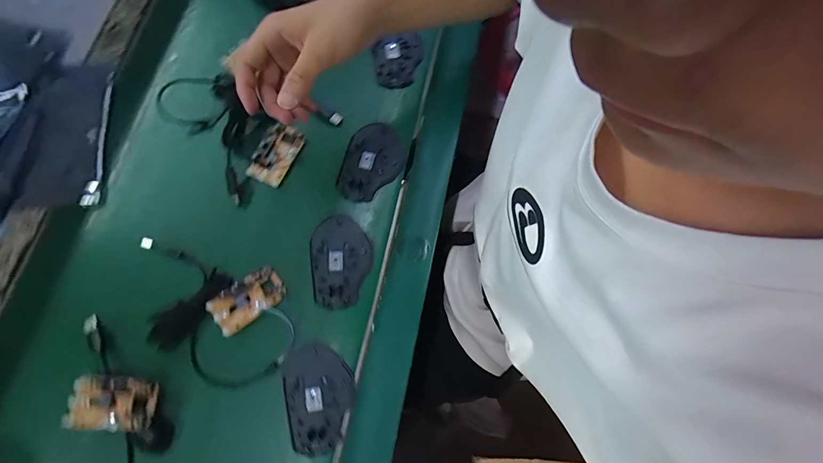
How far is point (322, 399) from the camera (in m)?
0.401
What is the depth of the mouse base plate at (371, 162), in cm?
47.0
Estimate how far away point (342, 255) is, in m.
0.439
